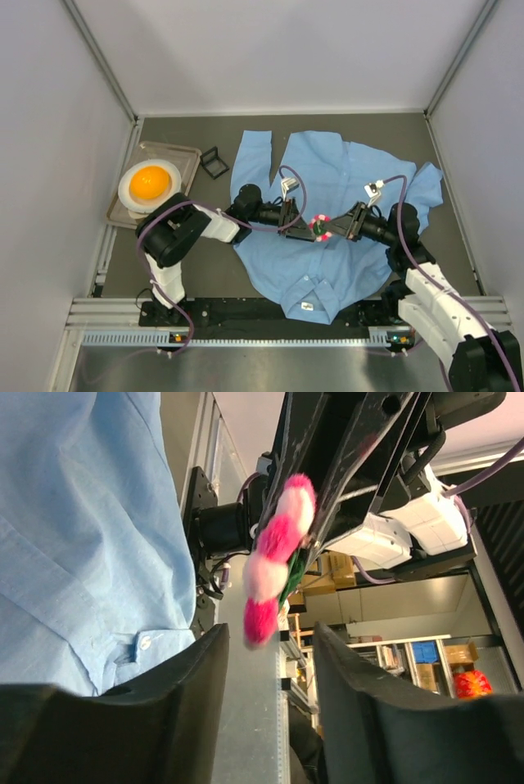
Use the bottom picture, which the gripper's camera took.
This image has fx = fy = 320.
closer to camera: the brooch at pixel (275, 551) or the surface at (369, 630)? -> The brooch at pixel (275, 551)
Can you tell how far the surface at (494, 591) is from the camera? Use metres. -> Approx. 3.813 metres
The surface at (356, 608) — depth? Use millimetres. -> Approx. 4300 millimetres
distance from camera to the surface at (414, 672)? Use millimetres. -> Approx. 3275 millimetres
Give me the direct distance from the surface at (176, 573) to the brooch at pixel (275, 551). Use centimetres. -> Approx. 21.8 centimetres
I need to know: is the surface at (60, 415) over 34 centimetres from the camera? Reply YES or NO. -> NO
